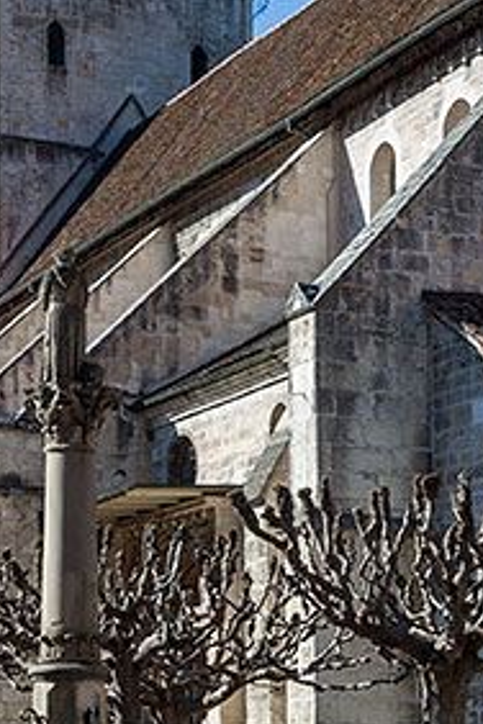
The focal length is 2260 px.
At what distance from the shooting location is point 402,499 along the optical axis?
84.0ft

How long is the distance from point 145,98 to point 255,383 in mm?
21163

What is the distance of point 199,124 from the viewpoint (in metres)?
41.2

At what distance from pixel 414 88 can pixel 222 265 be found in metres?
3.68

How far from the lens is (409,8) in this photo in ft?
108

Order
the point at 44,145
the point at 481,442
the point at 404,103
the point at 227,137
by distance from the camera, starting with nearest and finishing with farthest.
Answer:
the point at 481,442 → the point at 404,103 → the point at 227,137 → the point at 44,145

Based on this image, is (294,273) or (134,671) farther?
(294,273)

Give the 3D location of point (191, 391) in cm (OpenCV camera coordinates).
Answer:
(-67, 40, 3042)

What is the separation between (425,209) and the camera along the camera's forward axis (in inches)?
1032

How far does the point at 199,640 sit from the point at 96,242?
18085 mm

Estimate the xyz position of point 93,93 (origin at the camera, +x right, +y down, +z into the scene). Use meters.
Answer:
(-3.20, -5.82, 48.84)

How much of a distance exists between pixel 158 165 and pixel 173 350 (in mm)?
10424

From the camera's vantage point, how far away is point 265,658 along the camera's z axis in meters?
23.0

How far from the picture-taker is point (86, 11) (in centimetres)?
4893

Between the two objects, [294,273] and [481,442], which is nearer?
[481,442]

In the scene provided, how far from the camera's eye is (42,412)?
45.3 feet

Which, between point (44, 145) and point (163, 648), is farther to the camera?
point (44, 145)

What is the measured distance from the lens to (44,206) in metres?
47.8

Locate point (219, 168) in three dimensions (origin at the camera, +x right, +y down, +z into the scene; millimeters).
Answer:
(-344, -3050, 35436)

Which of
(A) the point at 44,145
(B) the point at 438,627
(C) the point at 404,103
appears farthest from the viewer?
(A) the point at 44,145

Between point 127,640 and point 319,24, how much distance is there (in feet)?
61.5

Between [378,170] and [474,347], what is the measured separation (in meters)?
7.40

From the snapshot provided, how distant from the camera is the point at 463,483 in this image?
2308cm
